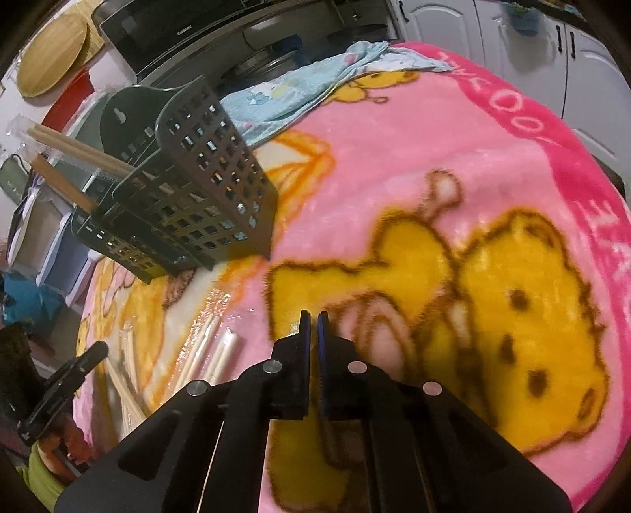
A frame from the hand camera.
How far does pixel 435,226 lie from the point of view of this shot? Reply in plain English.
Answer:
The camera is 5.2 in from pixel 435,226.
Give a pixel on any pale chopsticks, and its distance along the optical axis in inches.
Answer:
221,351, 5.6 in
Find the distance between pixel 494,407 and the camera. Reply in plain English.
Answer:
Close to 2.9 in.
